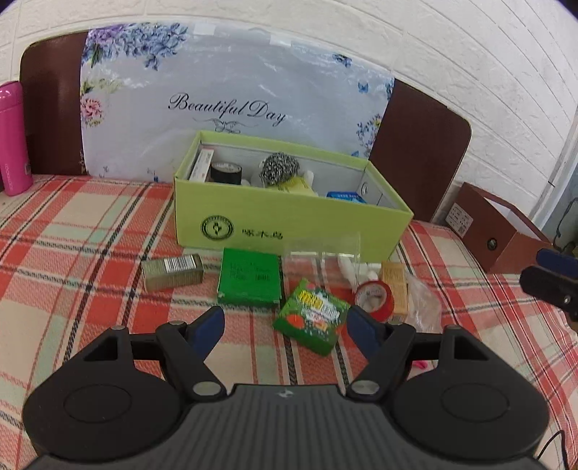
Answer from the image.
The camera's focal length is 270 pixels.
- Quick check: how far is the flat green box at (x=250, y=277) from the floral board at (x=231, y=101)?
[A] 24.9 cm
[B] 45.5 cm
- A
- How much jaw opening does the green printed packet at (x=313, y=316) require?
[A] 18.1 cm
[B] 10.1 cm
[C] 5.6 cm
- C
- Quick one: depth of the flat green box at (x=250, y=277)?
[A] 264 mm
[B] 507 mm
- A
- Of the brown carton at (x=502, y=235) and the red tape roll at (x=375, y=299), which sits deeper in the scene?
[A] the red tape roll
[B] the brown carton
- B
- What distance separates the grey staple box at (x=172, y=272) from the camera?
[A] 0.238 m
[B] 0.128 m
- A
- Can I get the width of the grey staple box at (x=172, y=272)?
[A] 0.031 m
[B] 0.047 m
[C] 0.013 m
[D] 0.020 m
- A
